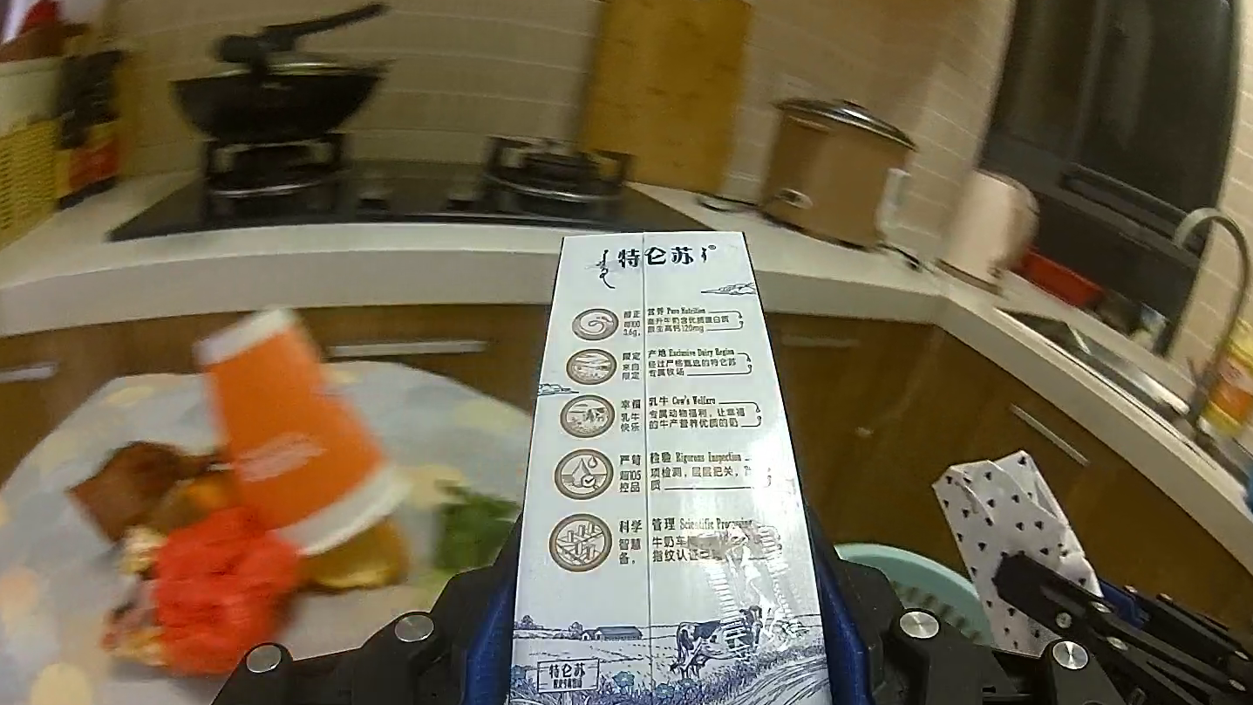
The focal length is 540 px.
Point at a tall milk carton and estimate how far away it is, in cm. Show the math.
Location: (665, 483)
Opposite edges: (525, 493), (801, 479)
Span in the image = √((801 - 525)² + (493 - 479)²) = 276 px
Physical span ≈ 5.5 cm
Depth = focal length × physical span / span in the image = 540 × 5.5 / 276 = 10.8 cm
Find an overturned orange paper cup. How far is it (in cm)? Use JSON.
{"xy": [296, 431], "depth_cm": 21.0}
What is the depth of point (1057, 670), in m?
0.06
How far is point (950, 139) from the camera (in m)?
1.13
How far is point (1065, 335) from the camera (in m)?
0.86
